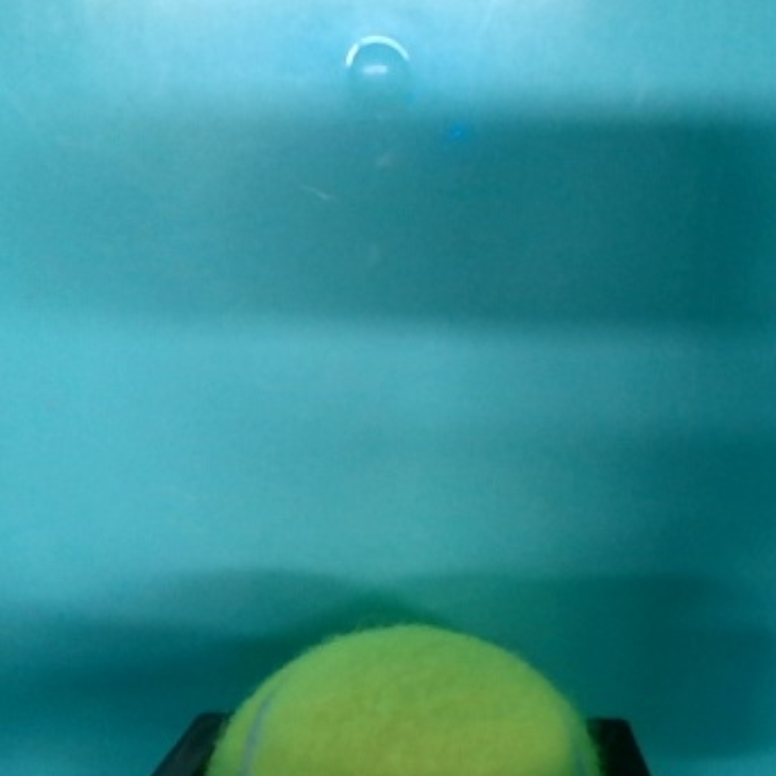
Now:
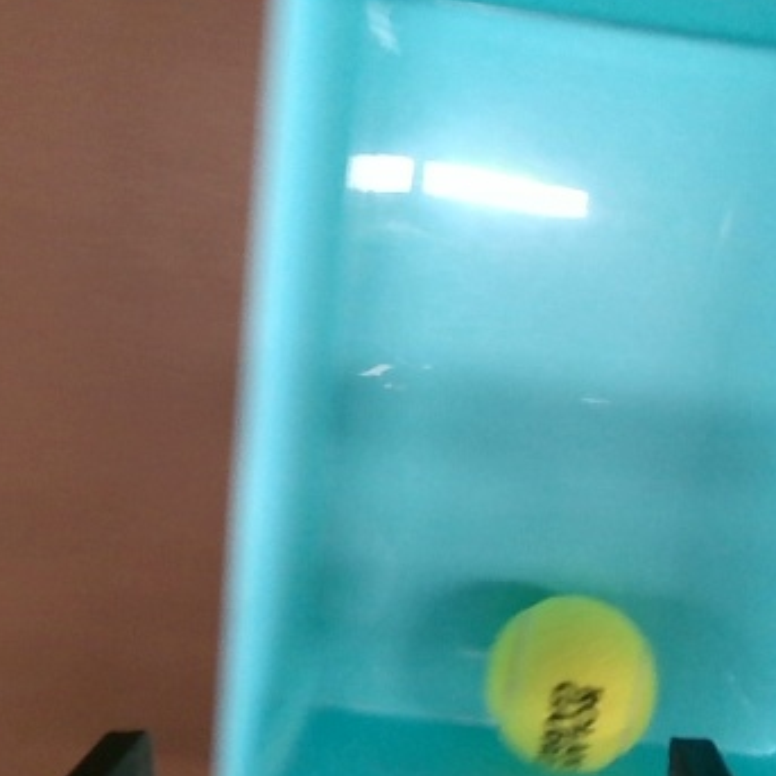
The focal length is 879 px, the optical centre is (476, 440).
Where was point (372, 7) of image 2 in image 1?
out of view
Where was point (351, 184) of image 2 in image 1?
out of view
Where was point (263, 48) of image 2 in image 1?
out of view
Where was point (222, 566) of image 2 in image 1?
out of view
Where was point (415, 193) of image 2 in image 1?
out of view
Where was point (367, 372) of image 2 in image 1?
out of view
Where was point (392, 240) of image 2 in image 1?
out of view
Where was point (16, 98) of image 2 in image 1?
out of view
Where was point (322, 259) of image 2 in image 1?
out of view
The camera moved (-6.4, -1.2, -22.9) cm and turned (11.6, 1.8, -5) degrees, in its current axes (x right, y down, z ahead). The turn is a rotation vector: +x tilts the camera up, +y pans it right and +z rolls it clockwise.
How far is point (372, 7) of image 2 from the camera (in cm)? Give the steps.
Same point in image 1: out of view, so can't triangulate
Depth by eye: about 33.5 cm
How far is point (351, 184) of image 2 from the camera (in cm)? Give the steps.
Same point in image 1: out of view, so can't triangulate
Depth by eye: about 34.8 cm
